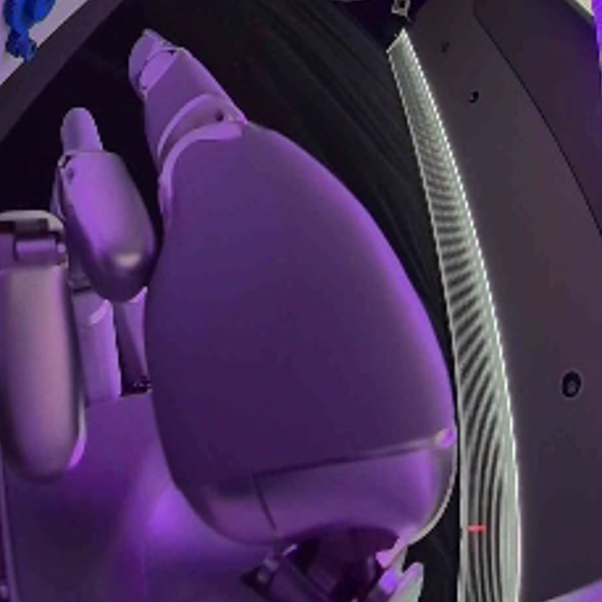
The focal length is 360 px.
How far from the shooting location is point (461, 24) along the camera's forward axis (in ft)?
7.210

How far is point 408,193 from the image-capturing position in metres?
1.795

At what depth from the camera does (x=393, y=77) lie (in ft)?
8.334

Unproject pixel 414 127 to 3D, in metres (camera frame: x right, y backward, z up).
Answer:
(0.792, -2.254, 0.858)

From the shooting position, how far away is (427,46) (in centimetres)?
243.7

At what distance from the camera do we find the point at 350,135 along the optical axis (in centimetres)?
151.6

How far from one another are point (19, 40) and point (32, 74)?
12.4 cm

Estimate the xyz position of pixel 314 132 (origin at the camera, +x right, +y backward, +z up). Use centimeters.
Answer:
(6.5, -128.0, 49.1)

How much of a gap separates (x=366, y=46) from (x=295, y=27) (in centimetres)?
104.3

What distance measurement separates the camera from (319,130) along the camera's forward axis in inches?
51.75

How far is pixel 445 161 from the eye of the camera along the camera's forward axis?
6.450 ft

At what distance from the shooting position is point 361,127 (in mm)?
1644

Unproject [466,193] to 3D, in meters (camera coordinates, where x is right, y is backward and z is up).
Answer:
(0.883, -1.795, 0.391)

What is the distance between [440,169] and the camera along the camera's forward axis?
6.479ft
